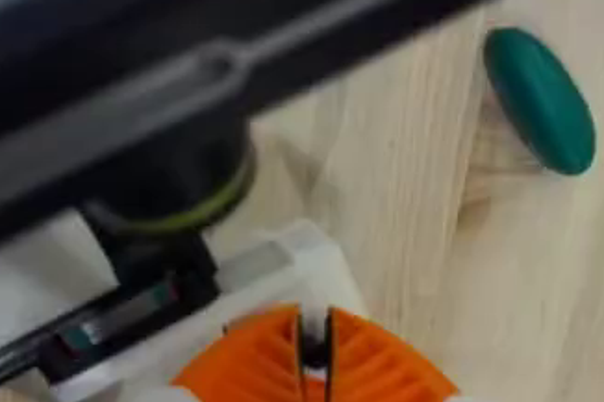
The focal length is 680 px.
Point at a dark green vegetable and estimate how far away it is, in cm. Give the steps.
Position in the image: (540, 95)
Endpoints: (493, 29), (587, 170)
Span in pixels = sqrt((587 - 493)^2 + (170 - 29)^2) = 169 px
Actual span ≈ 9.1 cm
Distance from the camera = focal length * actual span / span in pixels = 680 * 9.1 / 169 = 36.6 cm
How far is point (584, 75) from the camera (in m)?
0.374
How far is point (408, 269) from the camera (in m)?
0.395
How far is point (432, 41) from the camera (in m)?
0.351
